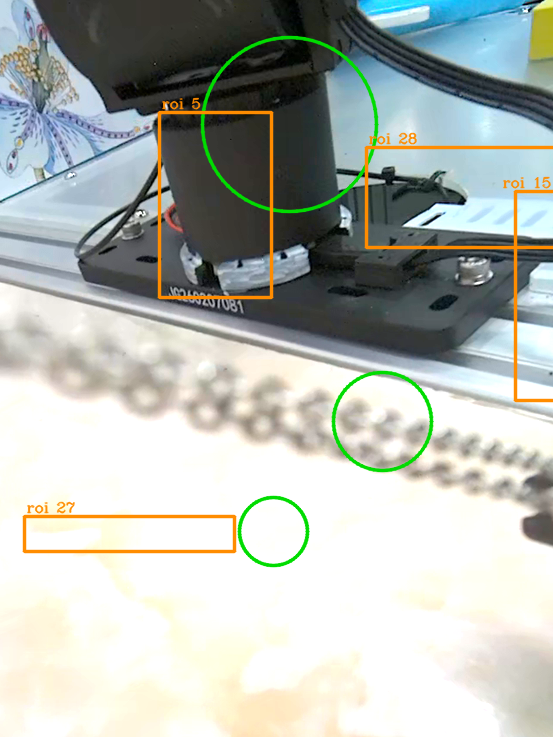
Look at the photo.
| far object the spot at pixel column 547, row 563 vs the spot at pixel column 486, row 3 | the spot at pixel column 486, row 3 |
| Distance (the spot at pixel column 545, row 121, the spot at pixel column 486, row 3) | 0.573 m |
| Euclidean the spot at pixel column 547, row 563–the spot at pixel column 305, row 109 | 0.171 m |
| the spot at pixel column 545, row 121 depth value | 0.180 m |
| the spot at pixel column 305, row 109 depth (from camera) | 0.229 m |
